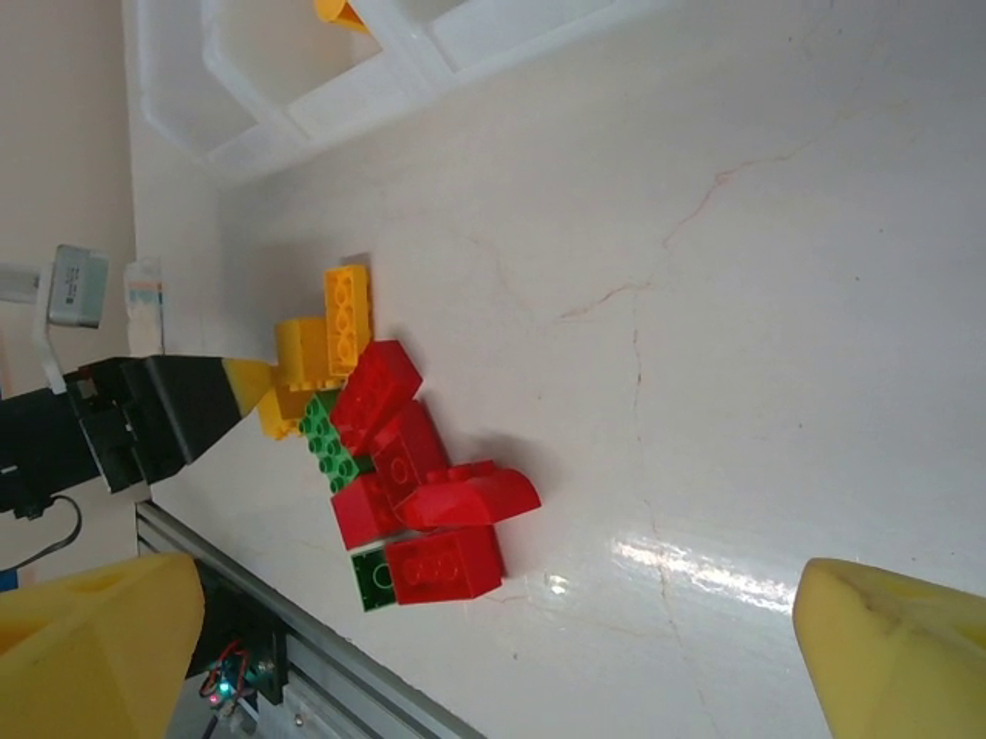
is the gripper left of the yellow plastic brick seen at <347, 284>? Nope.
In the frame, is the green lego seen at <372, 568> right or left of the jaws? Left.
If the robot picked up the yellow plastic brick seen at <347, 284> and carried it over to the green lego seen at <372, 568>, would it move up or down in the image? Down.
If the gripper moves 8 centimetres straight forward, do its fingertips undershoot the position level with the green lego seen at <372, 568>? Yep.
